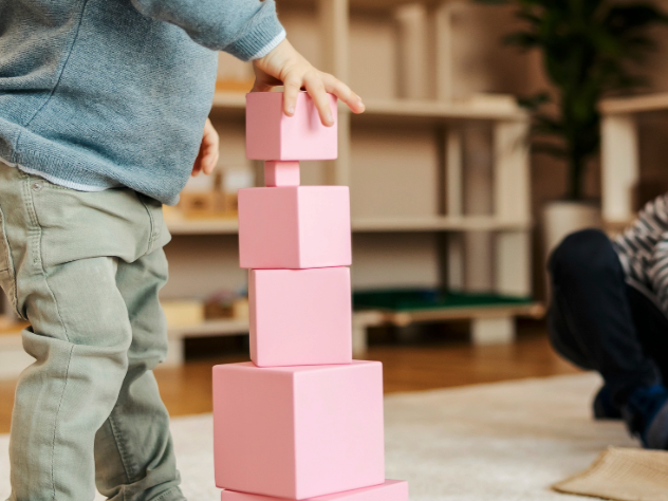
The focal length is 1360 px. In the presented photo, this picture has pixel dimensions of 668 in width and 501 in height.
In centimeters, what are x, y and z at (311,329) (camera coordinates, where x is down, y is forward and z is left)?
(6, 112, 2)

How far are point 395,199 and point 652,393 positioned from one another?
8.48 feet

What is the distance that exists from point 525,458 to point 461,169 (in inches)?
110

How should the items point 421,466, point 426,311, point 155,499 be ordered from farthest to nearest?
point 426,311
point 421,466
point 155,499

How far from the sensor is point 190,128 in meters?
1.26

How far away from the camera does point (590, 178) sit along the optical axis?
15.3ft

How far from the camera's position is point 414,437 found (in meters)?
2.16

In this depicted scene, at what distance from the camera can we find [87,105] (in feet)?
3.95

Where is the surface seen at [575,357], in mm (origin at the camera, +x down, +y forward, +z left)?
(167, 2129, -378)

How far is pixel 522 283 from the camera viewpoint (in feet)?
14.3

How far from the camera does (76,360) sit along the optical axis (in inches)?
46.0

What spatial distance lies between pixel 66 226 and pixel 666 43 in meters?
3.55

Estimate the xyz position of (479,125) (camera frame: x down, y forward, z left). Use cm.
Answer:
(-43, 463, -50)

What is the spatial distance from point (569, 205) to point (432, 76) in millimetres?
674

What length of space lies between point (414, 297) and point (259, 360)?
2986 mm

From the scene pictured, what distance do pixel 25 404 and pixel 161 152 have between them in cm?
25

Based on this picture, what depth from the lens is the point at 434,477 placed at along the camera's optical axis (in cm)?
179

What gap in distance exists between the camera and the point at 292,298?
112cm

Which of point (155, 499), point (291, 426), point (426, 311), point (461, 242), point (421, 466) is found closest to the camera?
point (291, 426)

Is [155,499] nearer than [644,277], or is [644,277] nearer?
[155,499]

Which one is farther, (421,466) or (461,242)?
(461,242)

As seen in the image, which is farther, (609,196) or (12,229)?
(609,196)

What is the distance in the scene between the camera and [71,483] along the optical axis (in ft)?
3.82
